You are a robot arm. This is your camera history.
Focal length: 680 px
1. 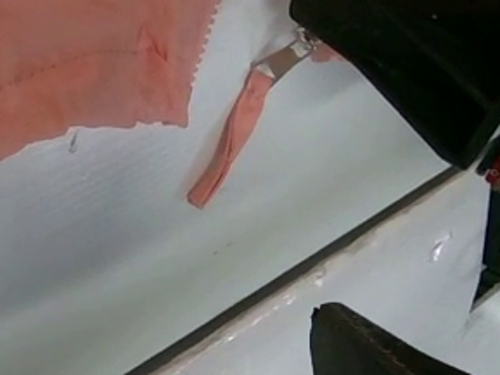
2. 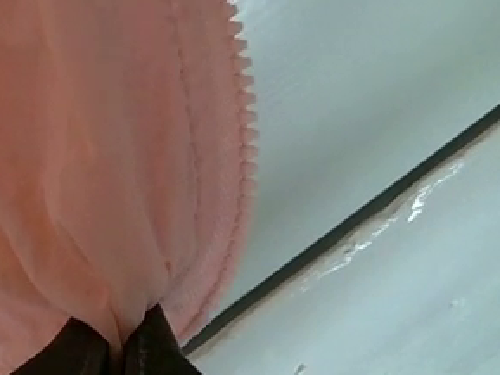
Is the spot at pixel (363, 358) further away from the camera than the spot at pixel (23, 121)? yes
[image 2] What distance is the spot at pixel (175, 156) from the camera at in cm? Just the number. 13.7
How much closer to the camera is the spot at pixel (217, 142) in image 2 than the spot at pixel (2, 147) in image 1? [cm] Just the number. 4.5
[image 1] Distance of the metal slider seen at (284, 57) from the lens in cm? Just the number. 27.1
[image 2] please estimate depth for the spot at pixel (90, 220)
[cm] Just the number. 12.9
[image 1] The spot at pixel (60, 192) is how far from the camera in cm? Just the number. 22.4
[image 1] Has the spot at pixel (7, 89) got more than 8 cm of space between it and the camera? yes
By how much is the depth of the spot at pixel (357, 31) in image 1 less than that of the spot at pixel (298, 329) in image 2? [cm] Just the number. 6.7
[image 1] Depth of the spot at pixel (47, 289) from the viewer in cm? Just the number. 23.5
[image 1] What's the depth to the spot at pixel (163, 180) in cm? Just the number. 25.3
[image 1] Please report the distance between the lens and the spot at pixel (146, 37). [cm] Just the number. 21.1
